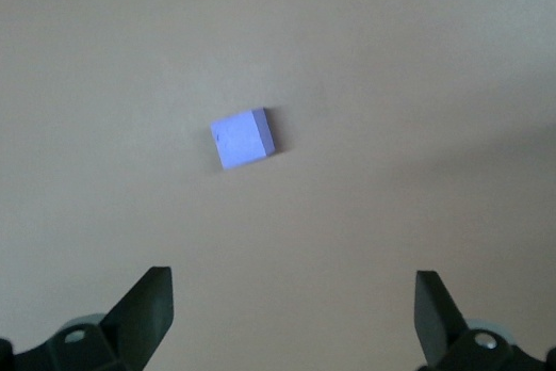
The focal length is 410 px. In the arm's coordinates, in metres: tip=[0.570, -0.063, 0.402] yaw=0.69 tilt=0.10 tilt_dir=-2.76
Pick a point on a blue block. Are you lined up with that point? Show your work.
Blue block: at (243, 136)
Spot straight below the gripper: (343, 163)
Offset right in the image ≈ -0.122 m
Offset up in the image ≈ 0.042 m
Image right, in the arm's axes = (cos(yaw), sin(yaw)) = (cos(0.69), sin(0.69)) = (0.771, 0.637)
Image up, in the arm's axes = (-sin(yaw), cos(yaw)) = (-0.637, 0.771)
Move = offset right × image right + offset up × image up = -0.122 × (0.771, 0.637) + 0.042 × (-0.637, 0.771) = (-0.121, -0.045) m
New position = tip + move = (0.570, -0.063) + (-0.121, -0.045) = (0.449, -0.108) m
Length of the move = √((-0.121)² + (-0.045)²) = 0.129 m
Lined up (within 0.02 m)? 0.129 ≥ 0.02, so no
